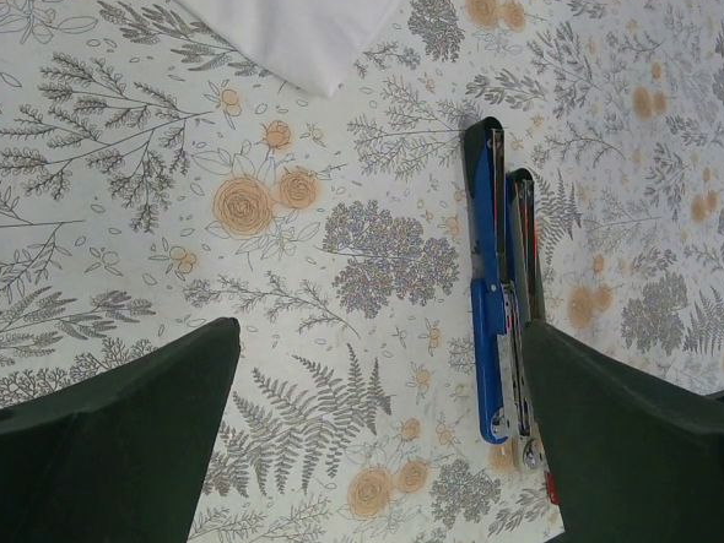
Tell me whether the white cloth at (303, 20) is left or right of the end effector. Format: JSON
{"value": "left"}

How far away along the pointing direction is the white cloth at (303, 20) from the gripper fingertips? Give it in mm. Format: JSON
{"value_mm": 241}

